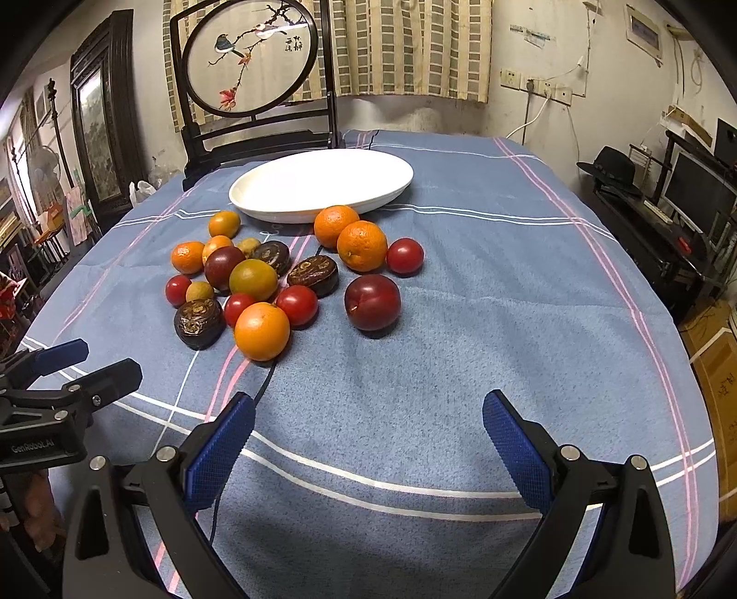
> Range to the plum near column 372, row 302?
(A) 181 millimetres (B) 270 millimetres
A
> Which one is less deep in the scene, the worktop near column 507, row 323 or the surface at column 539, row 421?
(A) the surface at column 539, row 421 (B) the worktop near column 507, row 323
A
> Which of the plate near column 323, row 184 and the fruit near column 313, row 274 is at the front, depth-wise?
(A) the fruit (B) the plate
A
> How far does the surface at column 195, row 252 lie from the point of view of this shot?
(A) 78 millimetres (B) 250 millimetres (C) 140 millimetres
B
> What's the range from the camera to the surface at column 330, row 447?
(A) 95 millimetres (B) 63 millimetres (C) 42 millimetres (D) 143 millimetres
D
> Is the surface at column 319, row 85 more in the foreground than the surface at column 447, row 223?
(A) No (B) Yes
A
